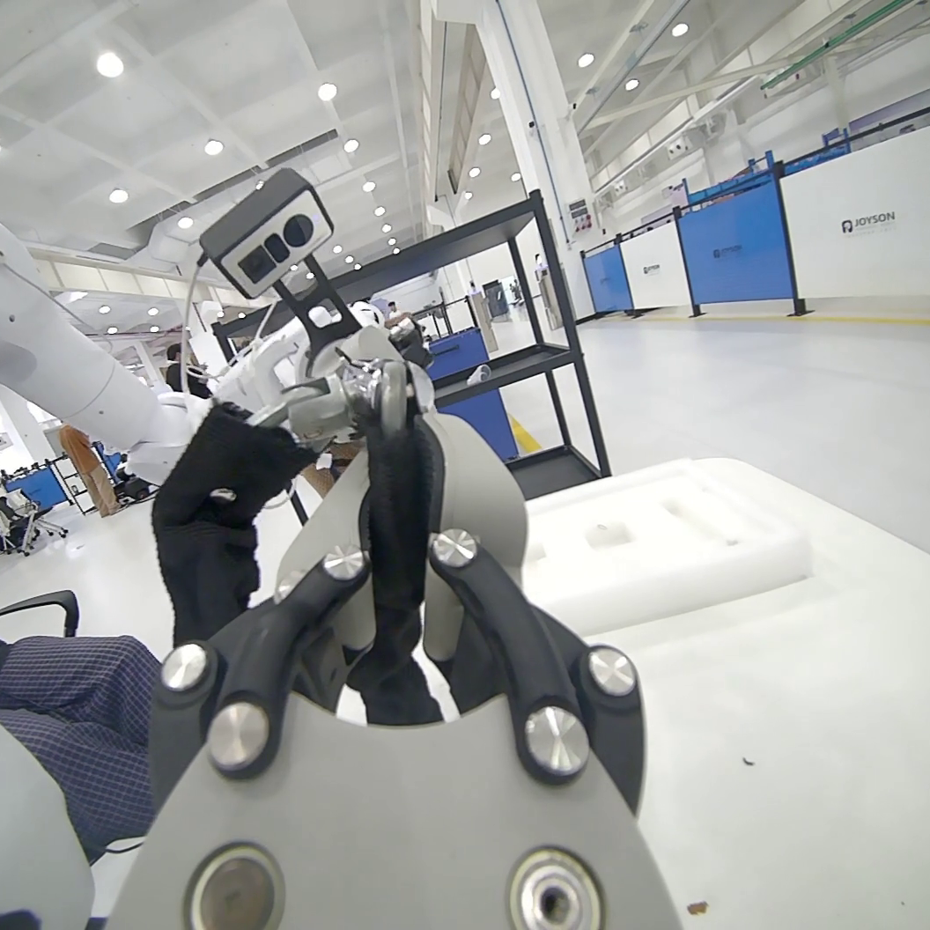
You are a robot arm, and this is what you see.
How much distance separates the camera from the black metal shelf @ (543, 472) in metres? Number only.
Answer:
1.243
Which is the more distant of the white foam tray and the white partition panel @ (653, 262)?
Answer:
white partition panel
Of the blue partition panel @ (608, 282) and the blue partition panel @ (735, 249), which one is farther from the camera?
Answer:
blue partition panel @ (608, 282)
